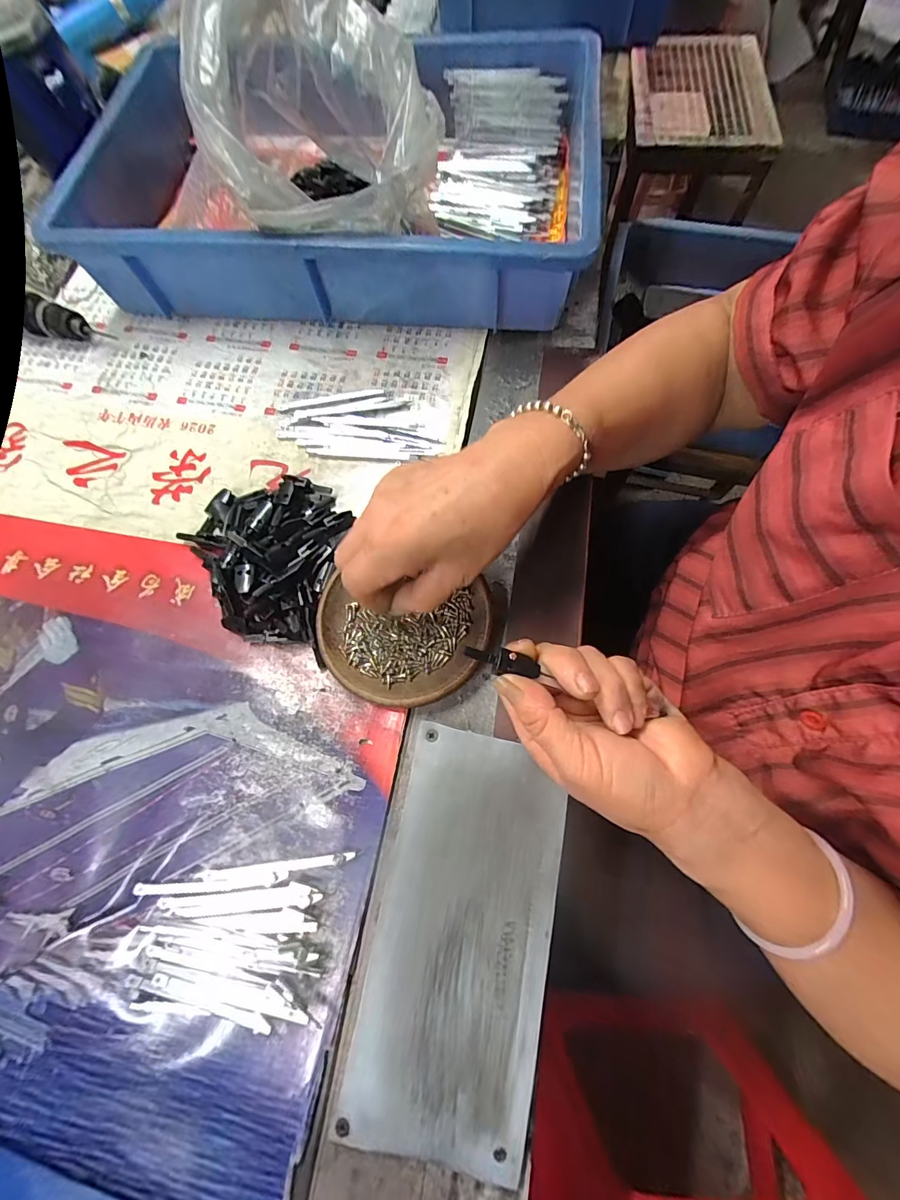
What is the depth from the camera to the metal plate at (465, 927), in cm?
24.9
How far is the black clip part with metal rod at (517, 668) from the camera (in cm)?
23.8
